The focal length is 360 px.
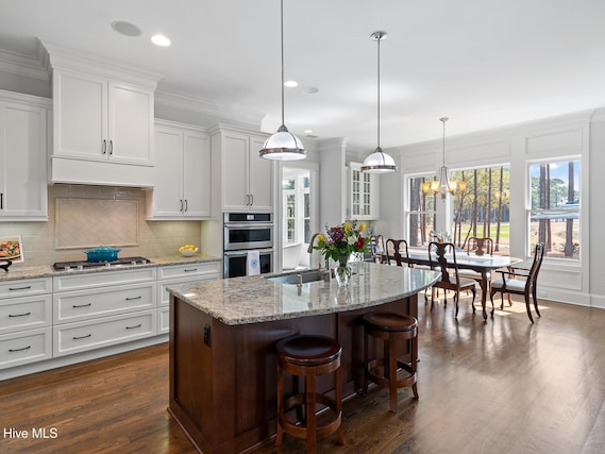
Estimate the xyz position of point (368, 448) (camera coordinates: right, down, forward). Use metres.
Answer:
(0.40, 1.33, 2.18)

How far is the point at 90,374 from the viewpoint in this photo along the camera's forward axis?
3207 millimetres

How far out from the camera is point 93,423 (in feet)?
8.00

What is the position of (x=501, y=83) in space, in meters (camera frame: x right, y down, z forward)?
(2.29, -1.66, 4.19)

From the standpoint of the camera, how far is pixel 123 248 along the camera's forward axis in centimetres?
421

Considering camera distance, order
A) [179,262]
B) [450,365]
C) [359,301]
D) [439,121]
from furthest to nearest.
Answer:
[439,121] > [179,262] > [450,365] > [359,301]

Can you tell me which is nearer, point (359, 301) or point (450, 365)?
point (359, 301)

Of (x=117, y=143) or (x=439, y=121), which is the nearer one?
(x=117, y=143)

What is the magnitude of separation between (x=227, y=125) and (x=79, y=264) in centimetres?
222

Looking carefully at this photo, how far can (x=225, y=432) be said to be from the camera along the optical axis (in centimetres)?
205

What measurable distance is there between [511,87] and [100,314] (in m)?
5.19

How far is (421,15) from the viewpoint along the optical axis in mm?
2781

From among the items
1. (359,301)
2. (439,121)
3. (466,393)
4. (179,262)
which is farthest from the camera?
(439,121)

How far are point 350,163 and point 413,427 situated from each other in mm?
5761

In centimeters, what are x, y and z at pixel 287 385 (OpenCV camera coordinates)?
(-10, 103, 236)

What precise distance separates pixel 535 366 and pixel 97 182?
450cm

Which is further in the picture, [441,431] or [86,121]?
[86,121]

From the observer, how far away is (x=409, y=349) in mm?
3249

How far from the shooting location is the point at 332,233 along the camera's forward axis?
2712 mm

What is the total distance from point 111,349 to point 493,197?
647cm

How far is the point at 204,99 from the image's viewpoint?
15.4ft

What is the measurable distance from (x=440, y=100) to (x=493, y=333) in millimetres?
2995

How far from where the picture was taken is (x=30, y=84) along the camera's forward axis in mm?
3609
